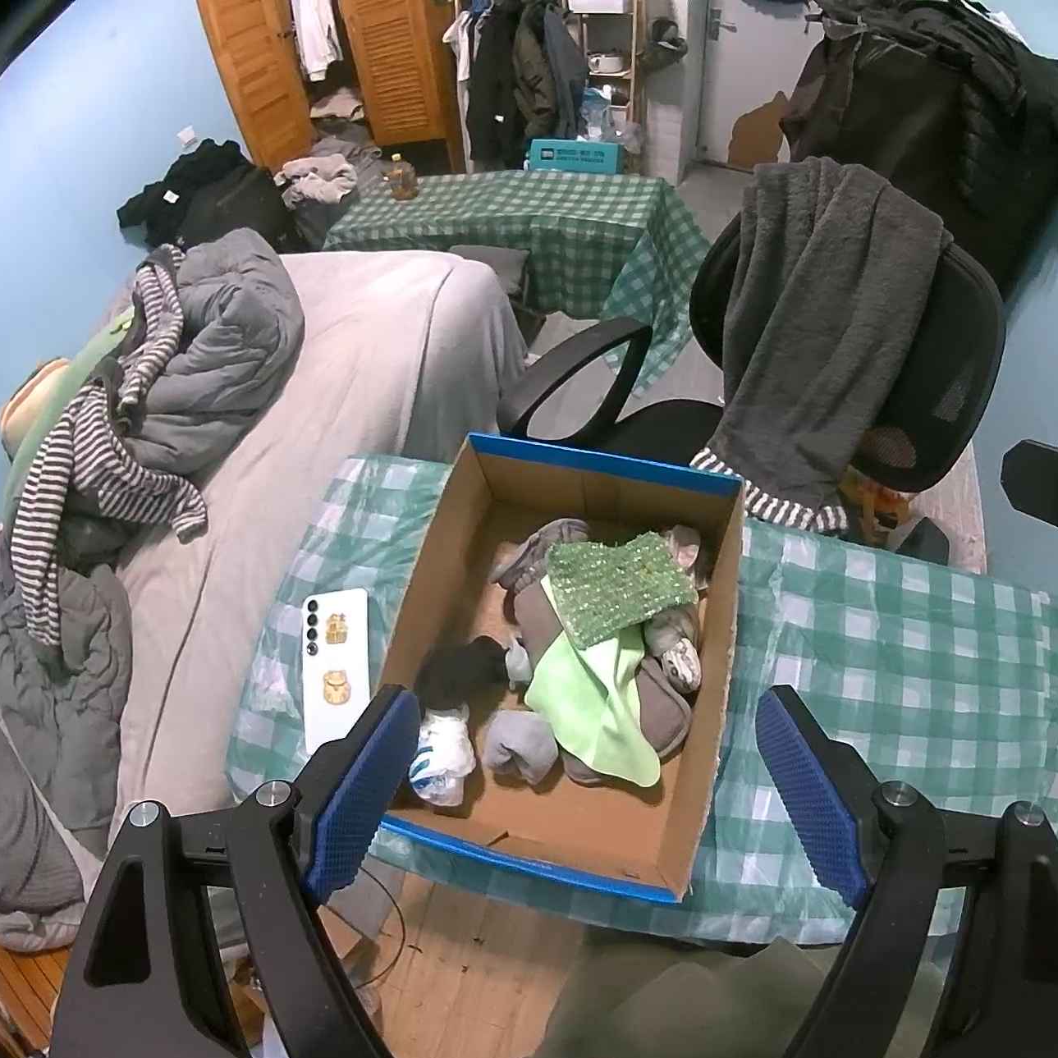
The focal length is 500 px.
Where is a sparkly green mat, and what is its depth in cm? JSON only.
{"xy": [616, 588], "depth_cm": 38.4}
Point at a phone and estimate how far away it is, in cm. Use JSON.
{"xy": [334, 657], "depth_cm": 42.8}
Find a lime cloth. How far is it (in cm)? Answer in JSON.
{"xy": [596, 698], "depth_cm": 36.9}
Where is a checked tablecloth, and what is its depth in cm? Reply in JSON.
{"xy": [916, 657], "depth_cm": 41.3}
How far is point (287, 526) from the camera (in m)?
0.790
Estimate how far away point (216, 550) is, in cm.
77.3
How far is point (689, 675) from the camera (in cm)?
37.3
